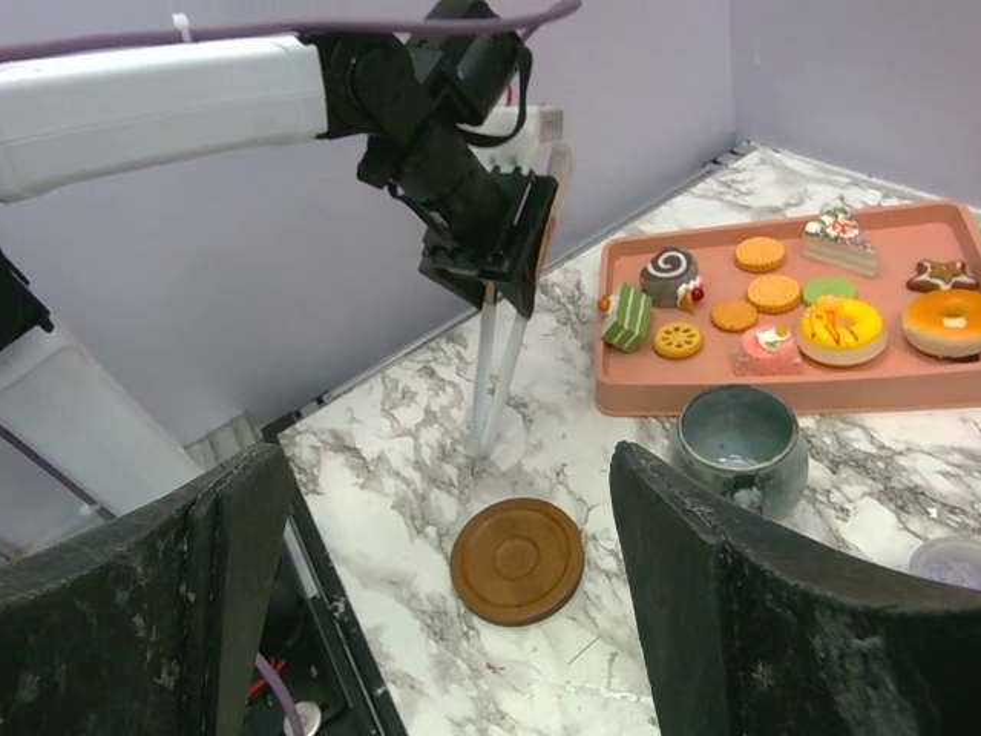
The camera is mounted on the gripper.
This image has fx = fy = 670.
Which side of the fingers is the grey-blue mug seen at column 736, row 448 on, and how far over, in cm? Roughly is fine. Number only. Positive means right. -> 20
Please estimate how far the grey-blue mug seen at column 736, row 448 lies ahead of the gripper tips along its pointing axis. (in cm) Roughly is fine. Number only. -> 19
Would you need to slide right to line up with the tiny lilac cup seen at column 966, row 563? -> Yes
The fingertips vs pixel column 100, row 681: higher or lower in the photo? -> Higher
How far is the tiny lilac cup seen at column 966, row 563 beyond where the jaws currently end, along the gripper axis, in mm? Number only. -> 83
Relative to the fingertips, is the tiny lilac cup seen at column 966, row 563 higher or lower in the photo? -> Lower
